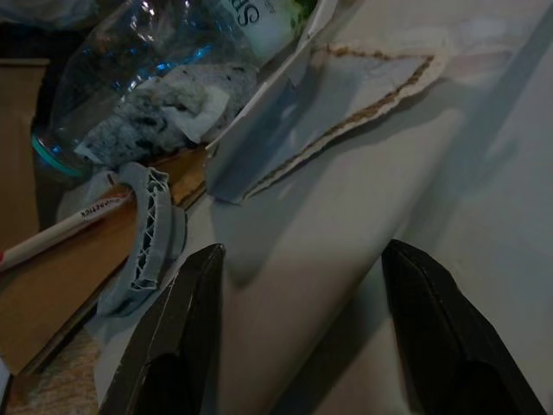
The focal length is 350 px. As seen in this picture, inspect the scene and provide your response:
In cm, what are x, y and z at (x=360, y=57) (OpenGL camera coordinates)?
(3.1, 5.2, -12.6)

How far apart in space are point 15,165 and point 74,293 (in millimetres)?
73

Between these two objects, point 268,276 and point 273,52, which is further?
point 273,52

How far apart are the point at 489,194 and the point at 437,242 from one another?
0.076 ft

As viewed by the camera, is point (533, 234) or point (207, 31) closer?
point (533, 234)

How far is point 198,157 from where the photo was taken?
15.7 cm

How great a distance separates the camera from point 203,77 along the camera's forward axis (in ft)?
0.483

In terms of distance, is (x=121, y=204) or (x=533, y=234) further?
(x=121, y=204)

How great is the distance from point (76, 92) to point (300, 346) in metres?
0.152

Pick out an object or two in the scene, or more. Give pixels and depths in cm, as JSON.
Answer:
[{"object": "crushed bottle", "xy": [156, 78], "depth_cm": 14.5}]

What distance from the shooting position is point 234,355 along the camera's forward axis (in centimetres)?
9.2

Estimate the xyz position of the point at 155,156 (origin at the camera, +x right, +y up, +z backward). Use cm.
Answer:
(-5.4, 2.0, -15.9)

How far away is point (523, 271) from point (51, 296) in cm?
16.7

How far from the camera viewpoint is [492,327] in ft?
0.232

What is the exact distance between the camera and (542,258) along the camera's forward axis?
0.323 ft

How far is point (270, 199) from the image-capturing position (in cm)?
12.1

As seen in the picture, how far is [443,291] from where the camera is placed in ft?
0.254

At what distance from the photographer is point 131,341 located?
7.0cm
